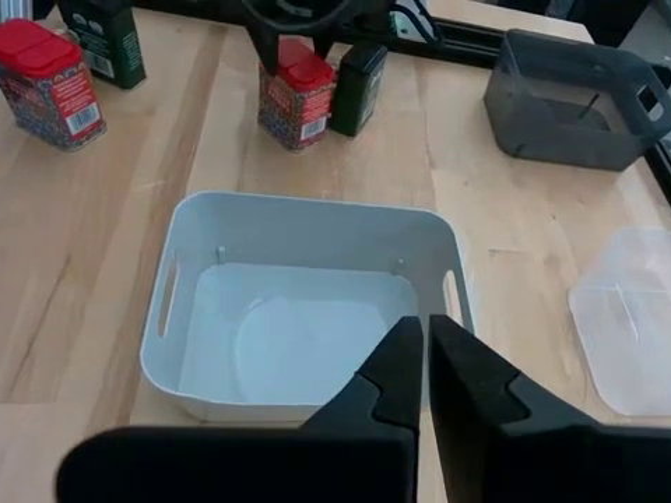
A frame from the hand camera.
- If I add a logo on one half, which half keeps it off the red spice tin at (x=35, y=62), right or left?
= right
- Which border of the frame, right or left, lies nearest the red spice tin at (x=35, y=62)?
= left
